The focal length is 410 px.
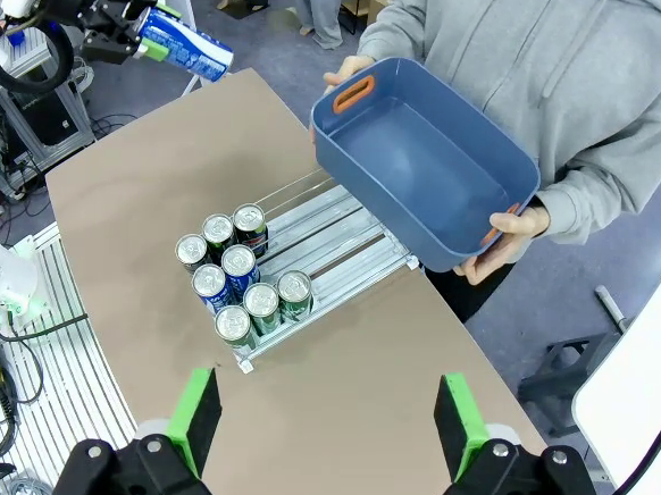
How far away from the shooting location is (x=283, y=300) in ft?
1.925

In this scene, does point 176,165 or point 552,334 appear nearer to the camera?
point 176,165

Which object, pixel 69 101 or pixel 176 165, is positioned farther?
pixel 69 101

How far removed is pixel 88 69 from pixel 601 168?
2674 mm

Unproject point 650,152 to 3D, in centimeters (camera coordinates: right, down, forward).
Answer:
(45.4, -14.1, 44.2)

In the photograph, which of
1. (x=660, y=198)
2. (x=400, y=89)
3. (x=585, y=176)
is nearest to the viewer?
(x=585, y=176)

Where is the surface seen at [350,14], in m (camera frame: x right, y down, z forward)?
(0.131, -1.470, 2.281)

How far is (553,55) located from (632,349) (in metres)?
0.674

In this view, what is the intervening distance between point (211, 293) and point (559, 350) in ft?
5.109

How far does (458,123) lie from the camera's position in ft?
1.879

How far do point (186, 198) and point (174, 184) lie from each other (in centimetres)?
4.9

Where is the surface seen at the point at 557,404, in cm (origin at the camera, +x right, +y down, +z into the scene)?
(98.1, 66.3, 147.6)

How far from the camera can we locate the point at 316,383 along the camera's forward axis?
0.666 meters

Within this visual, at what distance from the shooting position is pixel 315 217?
795mm

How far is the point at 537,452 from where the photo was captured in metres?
0.624

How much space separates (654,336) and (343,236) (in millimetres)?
787

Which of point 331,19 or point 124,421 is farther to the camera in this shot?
point 331,19

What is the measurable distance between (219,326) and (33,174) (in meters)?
1.829

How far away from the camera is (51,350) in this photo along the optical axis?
2.530 ft

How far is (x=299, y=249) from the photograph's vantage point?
765 mm

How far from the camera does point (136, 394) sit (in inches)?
24.99

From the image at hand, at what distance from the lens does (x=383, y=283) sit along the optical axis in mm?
750

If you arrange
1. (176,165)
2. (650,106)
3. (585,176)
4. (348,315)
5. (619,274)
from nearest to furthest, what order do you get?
(650,106), (585,176), (348,315), (176,165), (619,274)
